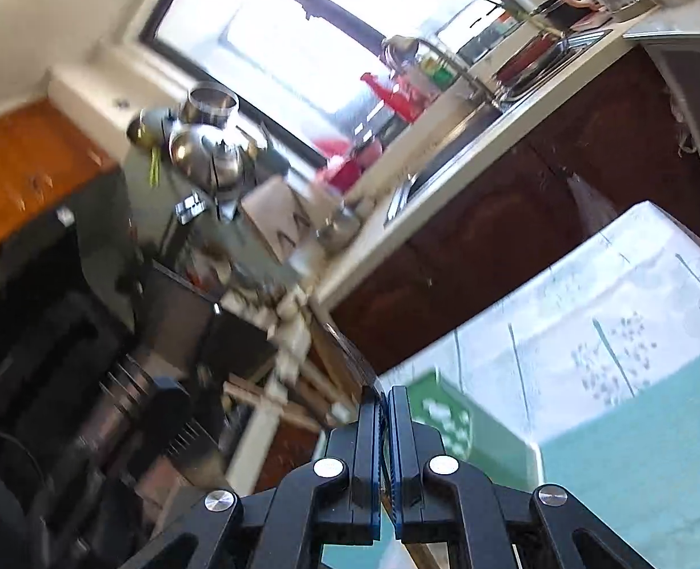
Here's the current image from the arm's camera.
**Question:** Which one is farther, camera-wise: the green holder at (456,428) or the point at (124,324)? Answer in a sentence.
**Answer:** It would be the point at (124,324).

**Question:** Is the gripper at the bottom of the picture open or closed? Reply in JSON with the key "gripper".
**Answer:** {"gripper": "closed"}

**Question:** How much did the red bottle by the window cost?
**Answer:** Can't tell from a photo.

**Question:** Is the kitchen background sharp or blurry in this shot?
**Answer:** Somewhat blurry.

